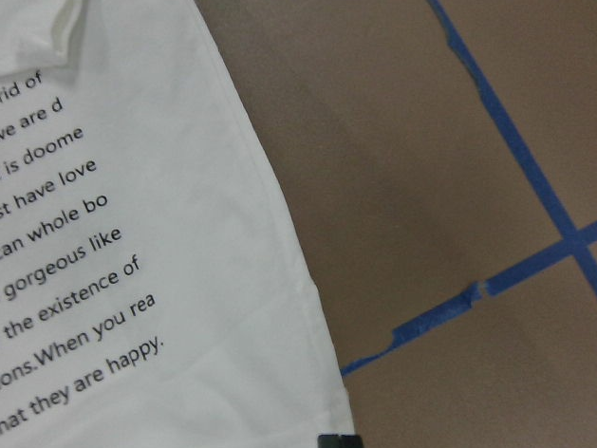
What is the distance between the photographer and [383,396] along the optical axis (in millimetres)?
243

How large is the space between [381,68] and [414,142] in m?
0.052

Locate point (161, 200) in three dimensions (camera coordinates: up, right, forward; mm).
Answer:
(14, -81, 262)

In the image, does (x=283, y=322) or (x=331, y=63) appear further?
(x=331, y=63)

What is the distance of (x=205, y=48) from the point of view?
0.277 m

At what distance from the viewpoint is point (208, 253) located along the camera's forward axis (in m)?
0.256

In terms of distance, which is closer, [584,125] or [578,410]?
[578,410]

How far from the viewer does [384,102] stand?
10.60 inches

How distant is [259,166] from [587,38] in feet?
0.719

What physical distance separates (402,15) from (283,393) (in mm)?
240

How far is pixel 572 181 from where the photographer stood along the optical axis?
25.7 cm

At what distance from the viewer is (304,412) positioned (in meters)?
0.238

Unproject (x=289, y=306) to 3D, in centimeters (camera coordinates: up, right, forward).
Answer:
(-4.6, -0.5, 24.8)

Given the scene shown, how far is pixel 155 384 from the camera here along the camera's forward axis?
0.247 meters

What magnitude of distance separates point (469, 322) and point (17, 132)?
0.294 metres

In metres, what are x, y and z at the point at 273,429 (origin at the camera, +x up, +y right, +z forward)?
(-0.113, -0.014, 0.241)

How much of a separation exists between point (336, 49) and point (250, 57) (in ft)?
0.179

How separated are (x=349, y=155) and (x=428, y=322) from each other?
108mm

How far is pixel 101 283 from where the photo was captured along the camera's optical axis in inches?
10.11

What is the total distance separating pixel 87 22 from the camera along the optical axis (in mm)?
282

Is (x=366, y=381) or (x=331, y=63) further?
(x=331, y=63)
